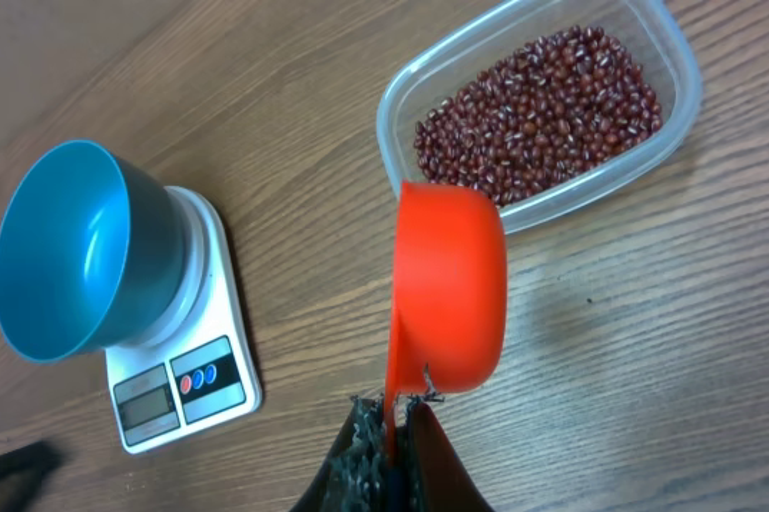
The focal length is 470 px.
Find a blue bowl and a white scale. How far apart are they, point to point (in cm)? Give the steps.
Blue bowl: pixel (90, 243), depth ≈ 41.2 cm
White scale: pixel (184, 381), depth ≈ 38.0 cm
Gap across the image ≈ 15.1 cm
Depth gap = 41.2 - 38.0 = 3.2 cm
Total distance = √(gap across the image² + depth gap²) = √(15.1² + 3.2²) = 15.4 cm
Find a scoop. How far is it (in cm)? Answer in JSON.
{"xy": [451, 249], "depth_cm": 9.7}
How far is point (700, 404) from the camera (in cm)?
24.6
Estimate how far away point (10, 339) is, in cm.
35.4
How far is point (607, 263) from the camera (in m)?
0.278
